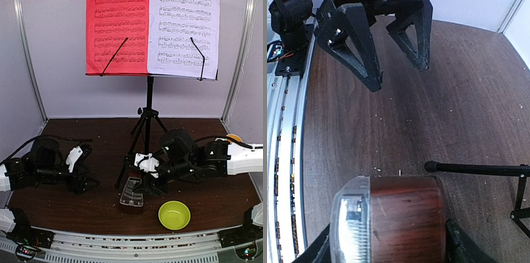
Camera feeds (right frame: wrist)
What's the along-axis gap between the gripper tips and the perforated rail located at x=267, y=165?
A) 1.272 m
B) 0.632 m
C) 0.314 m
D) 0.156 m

D)

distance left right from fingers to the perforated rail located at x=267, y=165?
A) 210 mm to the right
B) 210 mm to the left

B)

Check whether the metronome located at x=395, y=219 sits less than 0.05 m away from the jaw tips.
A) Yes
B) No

A)

